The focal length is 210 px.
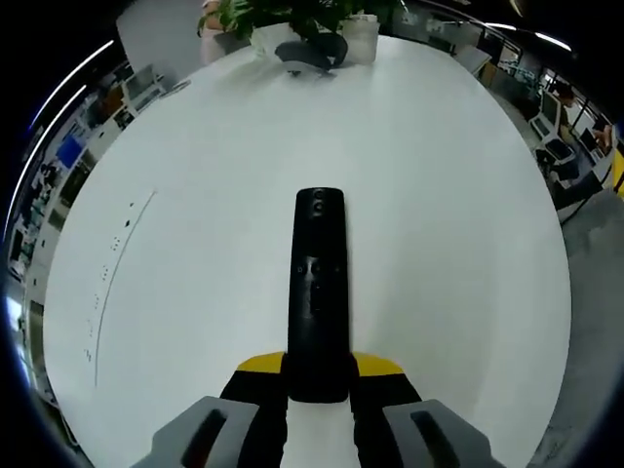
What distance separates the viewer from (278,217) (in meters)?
0.17

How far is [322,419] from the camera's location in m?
0.11

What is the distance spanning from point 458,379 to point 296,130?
298 mm

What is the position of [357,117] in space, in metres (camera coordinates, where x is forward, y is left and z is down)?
(0.223, -0.045, -0.169)

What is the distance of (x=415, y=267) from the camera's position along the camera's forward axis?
146 millimetres

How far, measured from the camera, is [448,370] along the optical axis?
11.4cm

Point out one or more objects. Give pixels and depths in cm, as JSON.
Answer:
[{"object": "long black plastic remote control", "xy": [319, 284], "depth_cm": 12.0}, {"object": "round white worktop", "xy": [439, 195], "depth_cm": 17.1}]

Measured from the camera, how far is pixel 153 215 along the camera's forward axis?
0.598 feet

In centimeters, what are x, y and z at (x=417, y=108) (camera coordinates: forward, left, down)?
(23.6, -14.6, -21.6)

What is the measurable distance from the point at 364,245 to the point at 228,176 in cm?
15.4

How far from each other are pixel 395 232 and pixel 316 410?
14.8cm

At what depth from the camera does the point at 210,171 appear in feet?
0.65

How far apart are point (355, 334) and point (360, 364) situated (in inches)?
1.68

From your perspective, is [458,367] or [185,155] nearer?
[458,367]

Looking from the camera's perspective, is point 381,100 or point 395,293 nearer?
point 395,293

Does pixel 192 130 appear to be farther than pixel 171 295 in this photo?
Yes

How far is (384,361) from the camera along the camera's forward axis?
0.09 m

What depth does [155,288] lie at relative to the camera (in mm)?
149
